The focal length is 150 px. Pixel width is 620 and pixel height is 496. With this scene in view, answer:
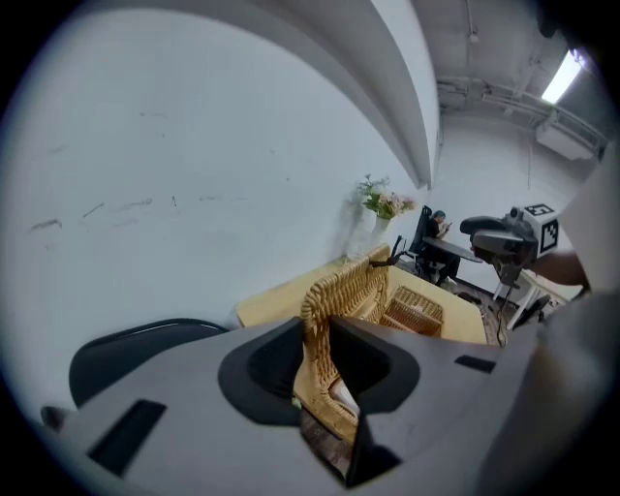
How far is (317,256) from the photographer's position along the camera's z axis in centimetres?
49.1

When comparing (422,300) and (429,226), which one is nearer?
(422,300)

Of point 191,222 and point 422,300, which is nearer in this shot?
point 191,222

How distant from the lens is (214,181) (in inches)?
8.19

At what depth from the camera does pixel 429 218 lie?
2.00 meters

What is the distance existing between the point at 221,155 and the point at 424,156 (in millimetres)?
1407

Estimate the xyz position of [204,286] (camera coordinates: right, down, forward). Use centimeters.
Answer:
(-21.8, 8.0, 25.1)

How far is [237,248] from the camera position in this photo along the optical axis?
0.28 metres

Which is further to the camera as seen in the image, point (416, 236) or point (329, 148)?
point (416, 236)

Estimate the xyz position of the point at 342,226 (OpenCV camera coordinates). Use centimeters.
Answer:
(11.2, -7.8, 54.5)

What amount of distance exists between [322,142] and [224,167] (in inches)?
10.12

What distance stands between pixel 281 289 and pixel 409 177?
1.46 metres

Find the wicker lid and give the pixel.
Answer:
(340,291)

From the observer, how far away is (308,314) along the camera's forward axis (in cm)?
9.9

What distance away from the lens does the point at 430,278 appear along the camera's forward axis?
6.266 feet

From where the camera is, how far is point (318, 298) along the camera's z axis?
10.2 centimetres

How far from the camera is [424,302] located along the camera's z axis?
0.28 metres

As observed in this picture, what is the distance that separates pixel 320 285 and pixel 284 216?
268mm
